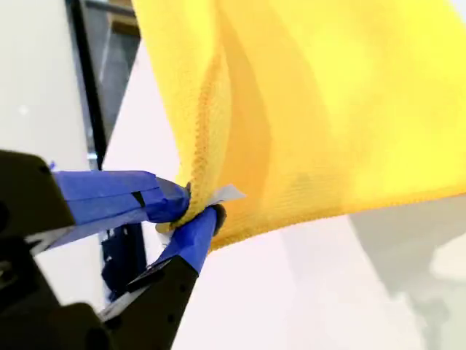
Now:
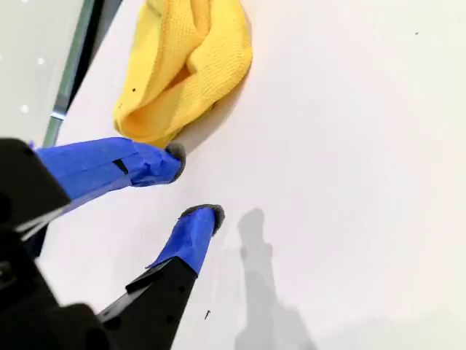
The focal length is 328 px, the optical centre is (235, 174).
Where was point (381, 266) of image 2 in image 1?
out of view
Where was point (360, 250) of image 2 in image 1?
out of view
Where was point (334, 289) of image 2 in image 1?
out of view
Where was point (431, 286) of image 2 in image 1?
out of view
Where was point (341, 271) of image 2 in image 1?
out of view
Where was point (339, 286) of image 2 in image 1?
out of view
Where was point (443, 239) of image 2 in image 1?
out of view
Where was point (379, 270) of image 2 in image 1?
out of view
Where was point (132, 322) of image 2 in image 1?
on the gripper
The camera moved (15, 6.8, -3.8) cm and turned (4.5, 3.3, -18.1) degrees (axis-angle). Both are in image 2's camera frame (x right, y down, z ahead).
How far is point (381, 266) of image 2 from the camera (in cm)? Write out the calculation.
Same point in image 1: out of view, so can't triangulate
Depth by eye ≈ 11.6 cm
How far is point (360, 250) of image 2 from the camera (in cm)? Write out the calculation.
Same point in image 1: out of view, so can't triangulate
Depth by eye ≈ 12.4 cm
